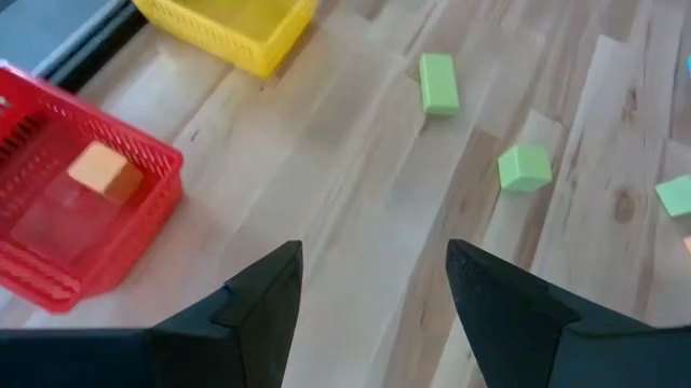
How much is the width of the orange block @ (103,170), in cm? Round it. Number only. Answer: 3
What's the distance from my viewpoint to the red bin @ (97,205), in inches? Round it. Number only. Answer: 10
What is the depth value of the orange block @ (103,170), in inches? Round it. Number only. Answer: 10
